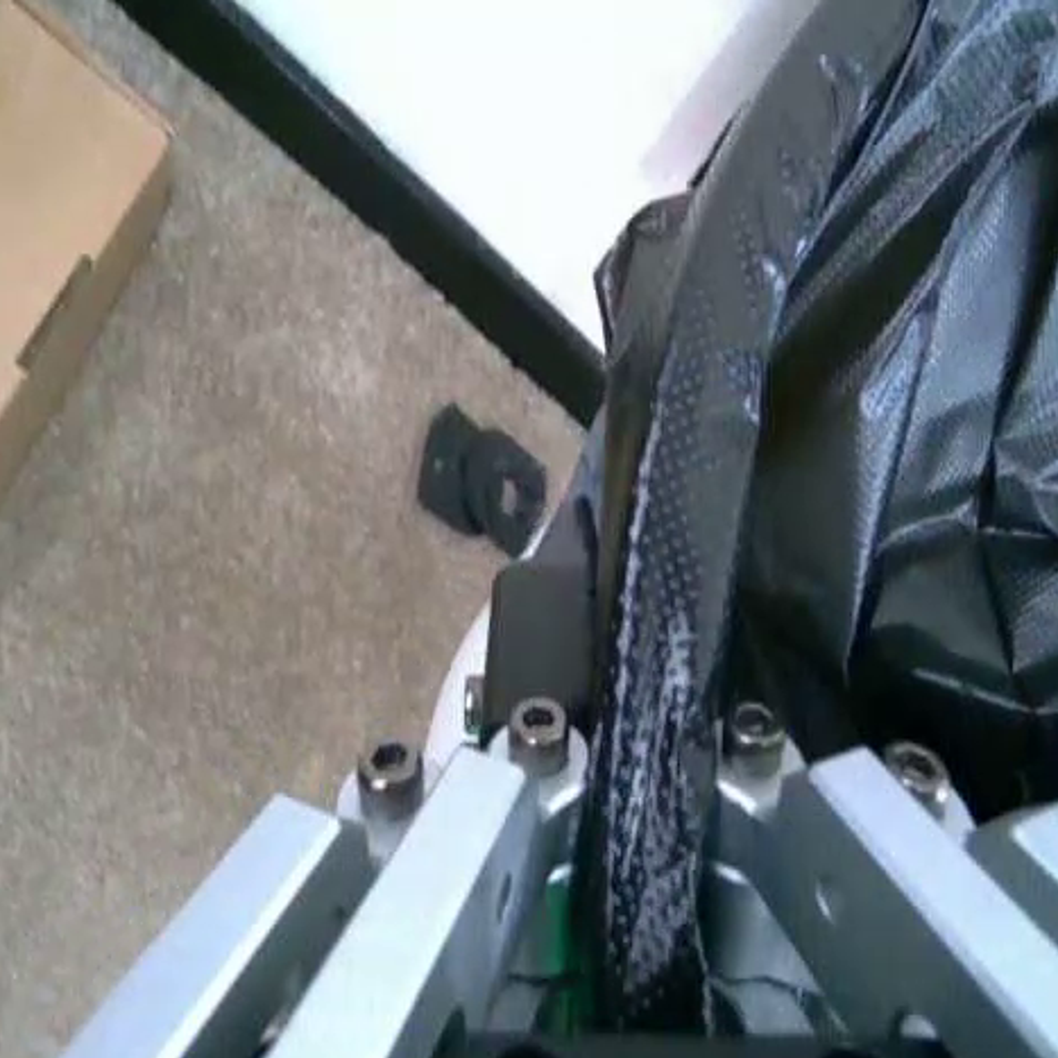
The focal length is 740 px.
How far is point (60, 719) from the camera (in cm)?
33.5
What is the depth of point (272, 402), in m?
0.423
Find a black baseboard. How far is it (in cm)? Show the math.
Location: (438, 248)
Edge pixels: (353, 211), (399, 161)
Size in the image = √((399 - 353)² + (211 - 161)²) = 68 px
Physical size ≈ 4.4 cm
Depth = focal length × physical size / size in the image = 740 × 4.4 / 68 = 47.9 cm
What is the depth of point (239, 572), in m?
0.393
